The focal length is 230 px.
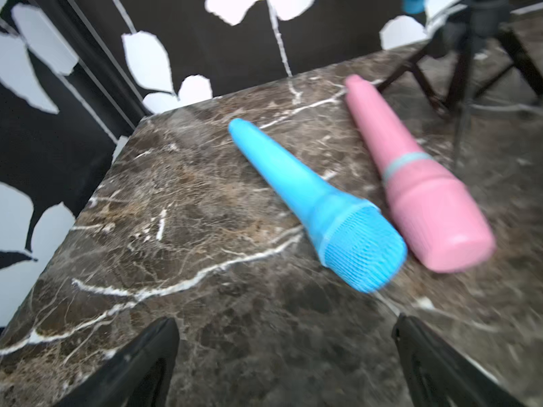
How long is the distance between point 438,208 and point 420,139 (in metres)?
0.118

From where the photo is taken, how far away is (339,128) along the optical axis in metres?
0.257

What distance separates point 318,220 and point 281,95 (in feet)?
0.850

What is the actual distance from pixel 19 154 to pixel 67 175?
0.168 feet

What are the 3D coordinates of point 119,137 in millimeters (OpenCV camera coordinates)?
(-261, -108, 411)

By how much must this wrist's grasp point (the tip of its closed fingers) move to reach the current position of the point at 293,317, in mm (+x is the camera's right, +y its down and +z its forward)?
(8, 23, 57)

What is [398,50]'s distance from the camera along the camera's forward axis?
32.5cm

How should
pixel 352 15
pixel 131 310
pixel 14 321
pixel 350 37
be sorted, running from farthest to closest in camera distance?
pixel 350 37 > pixel 352 15 > pixel 14 321 > pixel 131 310

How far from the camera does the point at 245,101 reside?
0.364 m

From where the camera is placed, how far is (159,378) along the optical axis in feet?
0.292

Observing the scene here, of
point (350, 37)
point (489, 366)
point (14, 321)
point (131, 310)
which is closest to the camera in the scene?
point (489, 366)

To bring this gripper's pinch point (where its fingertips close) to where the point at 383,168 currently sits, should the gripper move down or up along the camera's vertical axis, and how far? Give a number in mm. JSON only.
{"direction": "up", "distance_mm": 73}

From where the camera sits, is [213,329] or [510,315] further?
[213,329]

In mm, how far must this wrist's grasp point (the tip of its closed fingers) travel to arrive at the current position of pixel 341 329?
62

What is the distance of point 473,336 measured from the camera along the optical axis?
11.8 centimetres

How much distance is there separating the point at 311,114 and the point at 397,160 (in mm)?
160

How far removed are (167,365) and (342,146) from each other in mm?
219

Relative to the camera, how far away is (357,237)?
12.8 centimetres

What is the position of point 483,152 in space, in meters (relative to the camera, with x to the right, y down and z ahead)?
(0.181, -0.041, 0.182)

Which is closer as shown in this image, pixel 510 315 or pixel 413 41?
pixel 510 315

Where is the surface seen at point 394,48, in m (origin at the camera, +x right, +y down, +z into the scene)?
(0.190, -0.223, 0.333)

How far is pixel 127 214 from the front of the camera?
277 millimetres

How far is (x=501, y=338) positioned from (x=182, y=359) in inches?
7.44

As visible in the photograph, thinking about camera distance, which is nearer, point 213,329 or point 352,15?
point 213,329

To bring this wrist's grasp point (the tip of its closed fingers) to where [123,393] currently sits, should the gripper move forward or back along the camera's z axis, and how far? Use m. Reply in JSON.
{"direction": "back", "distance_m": 0.024}

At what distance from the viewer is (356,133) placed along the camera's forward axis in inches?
9.55

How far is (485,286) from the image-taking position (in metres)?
0.129
